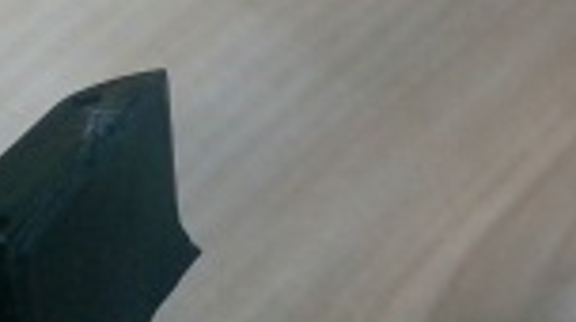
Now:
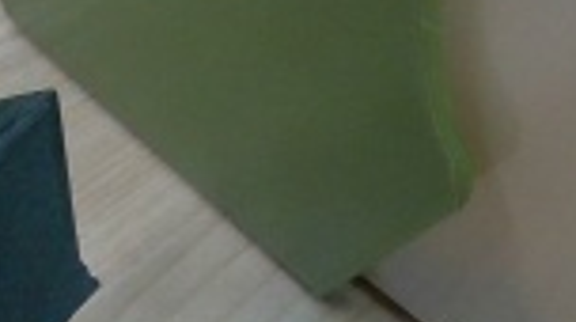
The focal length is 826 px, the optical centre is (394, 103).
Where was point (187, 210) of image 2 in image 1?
out of view
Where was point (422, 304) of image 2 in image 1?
out of view
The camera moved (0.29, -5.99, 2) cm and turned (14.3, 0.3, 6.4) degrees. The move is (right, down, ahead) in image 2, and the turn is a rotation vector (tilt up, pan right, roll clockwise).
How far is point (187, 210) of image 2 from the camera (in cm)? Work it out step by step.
Same point in image 1: out of view, so can't triangulate
Estimated depth ≈ 18.4 cm
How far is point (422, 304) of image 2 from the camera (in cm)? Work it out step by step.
Same point in image 1: out of view, so can't triangulate
Estimated depth ≈ 15.8 cm
